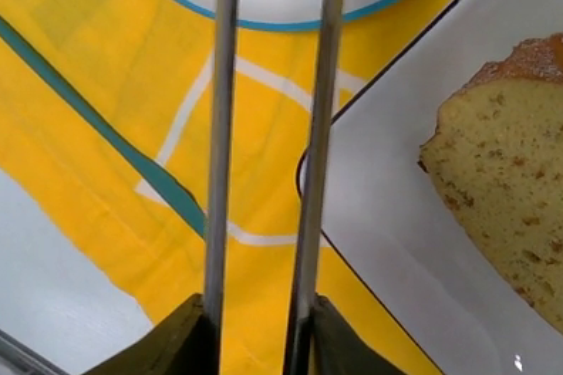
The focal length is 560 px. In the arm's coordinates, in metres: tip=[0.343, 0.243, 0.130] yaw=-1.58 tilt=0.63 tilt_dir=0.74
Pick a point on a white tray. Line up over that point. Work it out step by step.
White tray: pixel (388, 222)
Where the gripper would land: (367, 203)
Gap right in the picture: about 0.009 m
Gap up in the picture: about -0.007 m
Picture right, in the arm's axes = (cos(yaw), sin(yaw)) = (cos(-1.58), sin(-1.58)) = (-0.009, -1.000)
Picture up, in the arm's axes = (-sin(yaw), cos(yaw)) = (1.000, -0.009)
Move = gap right * picture right + gap up * picture up = 0.009 * (-0.009, -1.000) + (-0.007) * (1.000, -0.009) = (-0.007, -0.009) m
Target = tip + move = (0.343, 0.243) + (-0.007, -0.009) = (0.336, 0.234) m
Length of the move = sqrt((-0.007)^2 + (-0.009)^2) = 0.011 m
Lined up to begin with (within 0.02 m)? 0.011 < 0.02, so yes
